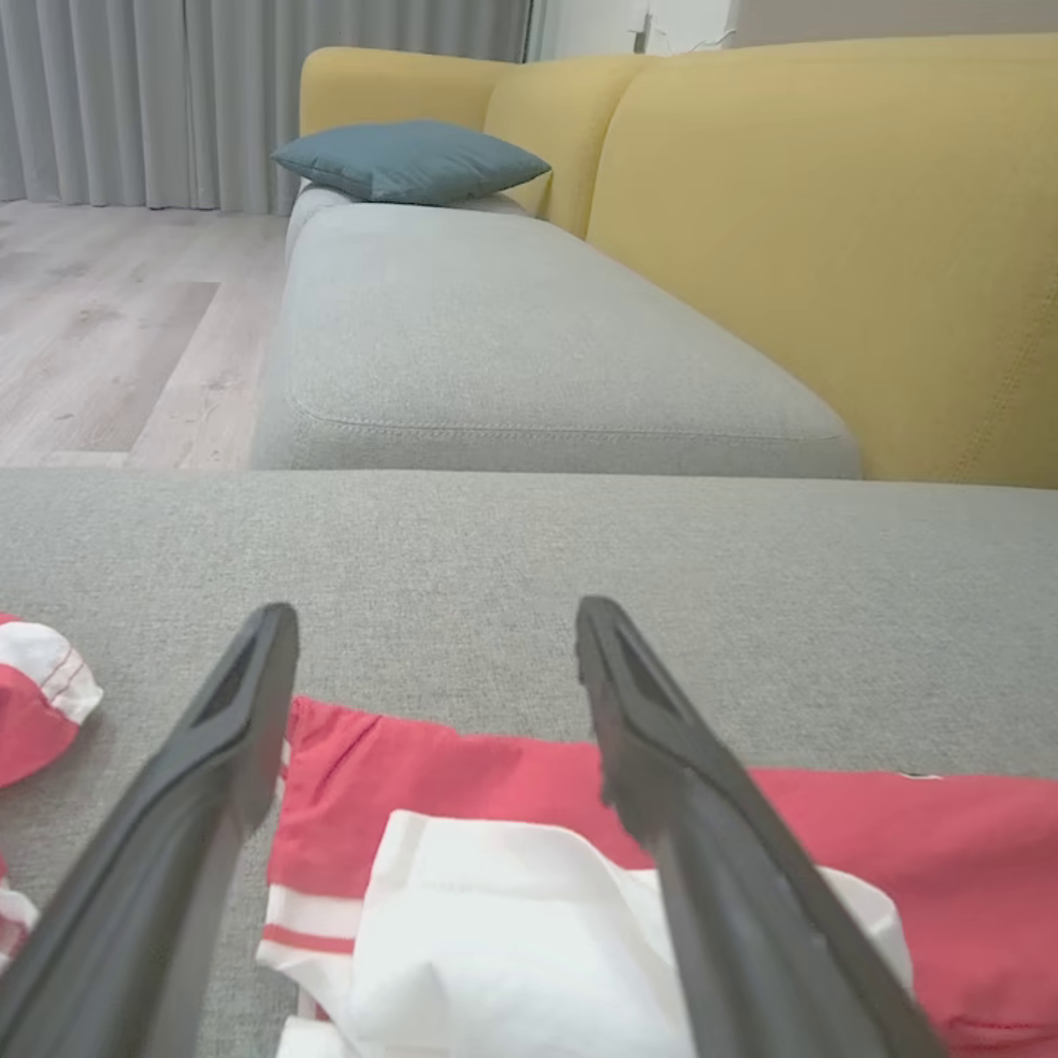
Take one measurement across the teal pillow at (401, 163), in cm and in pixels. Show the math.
Physical size ≈ 63.6 cm
Endpoints: (276, 163), (544, 163)
Size in pixels = 544 - 276 = 268 px
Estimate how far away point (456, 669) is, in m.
0.271
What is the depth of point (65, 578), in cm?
31.1
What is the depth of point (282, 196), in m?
3.381
